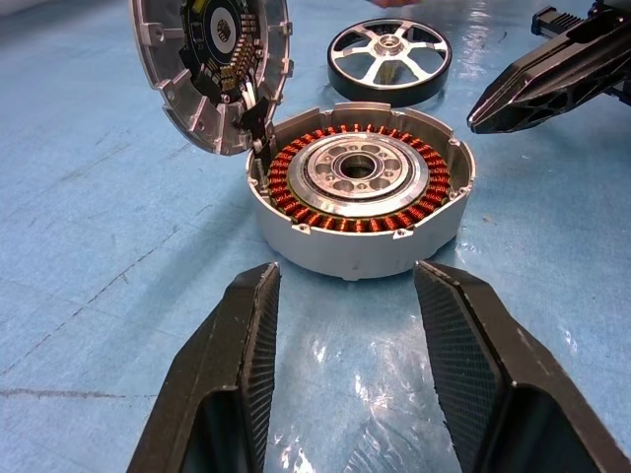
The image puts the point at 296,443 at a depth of 114 millimeters.
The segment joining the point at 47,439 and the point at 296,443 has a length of 79 millimeters.
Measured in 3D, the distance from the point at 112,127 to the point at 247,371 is 253 millimeters.
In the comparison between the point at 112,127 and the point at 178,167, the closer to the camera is the point at 178,167.
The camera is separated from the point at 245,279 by 97 millimeters.
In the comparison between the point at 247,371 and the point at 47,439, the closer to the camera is the point at 247,371.
